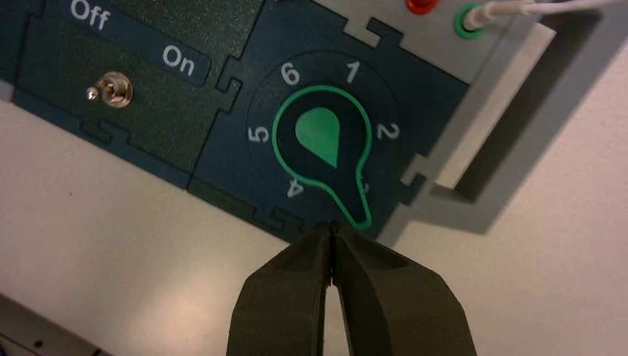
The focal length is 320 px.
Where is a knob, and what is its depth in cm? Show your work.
Position in the image: (322, 136)
Edges: (275, 156), (368, 157)
Size in pixels = √((368 − 275)² + (157 − 156)²) = 93 px
Physical size ≈ 3.9 cm
Depth = focal length × physical size / size in pixels = 320 × 3.9 / 93 = 13.4 cm
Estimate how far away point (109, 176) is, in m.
0.259
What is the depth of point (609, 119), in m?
0.209
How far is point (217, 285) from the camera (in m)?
0.278
